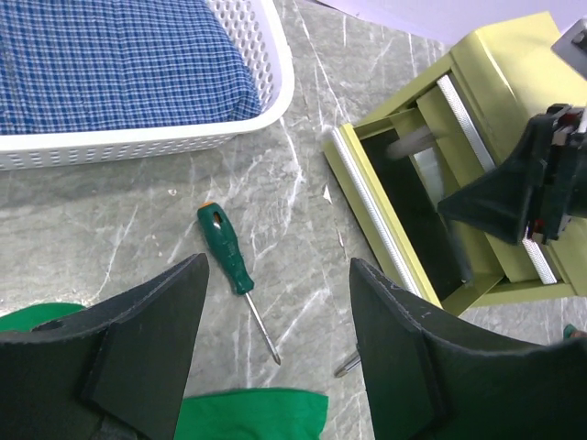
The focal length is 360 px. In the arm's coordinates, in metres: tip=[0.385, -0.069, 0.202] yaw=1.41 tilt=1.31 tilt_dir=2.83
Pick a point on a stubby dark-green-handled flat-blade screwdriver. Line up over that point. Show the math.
Stubby dark-green-handled flat-blade screwdriver: at (215, 224)
Where the gripper would land: (177, 316)
Offset right in the picture: about 0.016 m
Offset up in the picture: about 0.079 m
Picture right, in the arm's axes = (cos(yaw), sin(yaw)) = (cos(1.41), sin(1.41)) = (0.160, 0.987)
Picture up, in the arm's axes = (-sin(yaw), cos(yaw)) = (-0.987, 0.160)
Move = offset right * picture right + offset up * picture up = 0.016 * (0.160, 0.987) + 0.079 * (-0.987, 0.160) = (-0.075, 0.028) m
Target = tip + move = (0.385, -0.069) + (-0.075, 0.028) = (0.310, -0.041) m
Distance to move = sqrt((-0.075)^2 + 0.028^2) = 0.080 m
Lined up already (within 0.02 m)? 0.080 >= 0.02, so no
